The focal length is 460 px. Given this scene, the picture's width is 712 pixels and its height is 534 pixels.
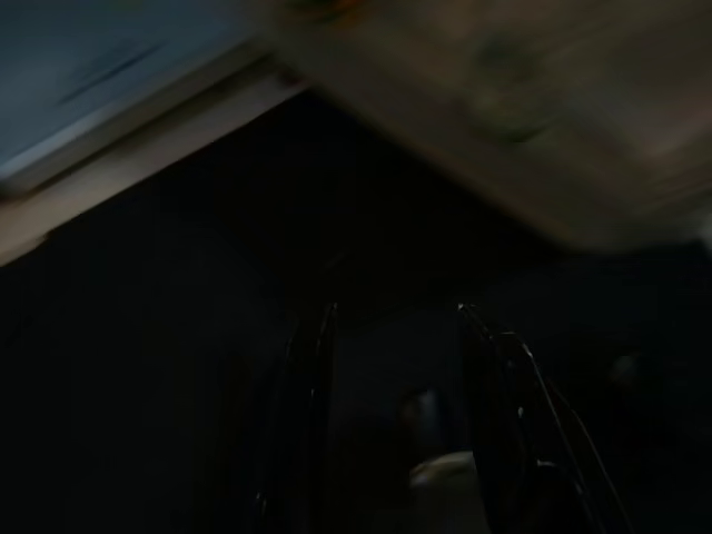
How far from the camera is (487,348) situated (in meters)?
0.086

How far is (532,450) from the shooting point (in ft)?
0.222

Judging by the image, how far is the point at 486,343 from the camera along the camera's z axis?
0.287 ft

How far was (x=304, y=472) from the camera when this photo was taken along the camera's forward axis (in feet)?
0.217
